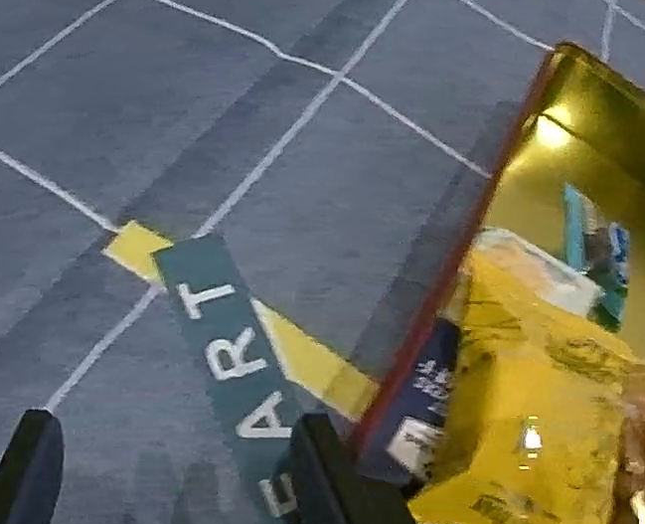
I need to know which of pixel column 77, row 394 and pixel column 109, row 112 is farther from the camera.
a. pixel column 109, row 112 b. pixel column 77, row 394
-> a
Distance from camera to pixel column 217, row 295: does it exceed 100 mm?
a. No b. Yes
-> b
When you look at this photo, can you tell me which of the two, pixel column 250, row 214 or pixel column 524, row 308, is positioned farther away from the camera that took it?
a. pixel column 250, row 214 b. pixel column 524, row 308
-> a
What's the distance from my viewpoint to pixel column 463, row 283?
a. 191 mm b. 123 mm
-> a
